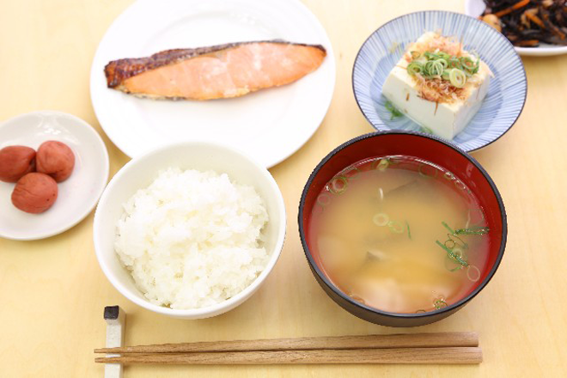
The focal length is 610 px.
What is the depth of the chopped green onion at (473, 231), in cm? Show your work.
Edge pixels: (454, 230), (489, 230)
True size ≈ 2.0 cm
Size in pixels = 489 - 454 = 35 px
Depth = focal length × true size / size in pixels = 610 × 2.0 / 35 = 34.9 cm
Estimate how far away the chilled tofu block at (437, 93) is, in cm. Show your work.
Edge pixels: (402, 55), (477, 111)
True size ≈ 6.6 cm
Size in pixels = √((477 - 402)² + (111 - 55)²) = 94 px
Depth = focal length × true size / size in pixels = 610 × 6.6 / 94 = 42.8 cm
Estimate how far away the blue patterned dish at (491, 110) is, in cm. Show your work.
Edge pixels: (351, 81), (527, 81)
True size ≈ 12.9 cm
Size in pixels = 527 - 351 = 176 px
Depth = focal length × true size / size in pixels = 610 × 12.9 / 176 = 44.7 cm
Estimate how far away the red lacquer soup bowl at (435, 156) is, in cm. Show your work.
Edge pixels: (297, 225), (507, 225)
True size ≈ 12.2 cm
Size in pixels = 507 - 297 = 210 px
Depth = focal length × true size / size in pixels = 610 × 12.2 / 210 = 35.4 cm
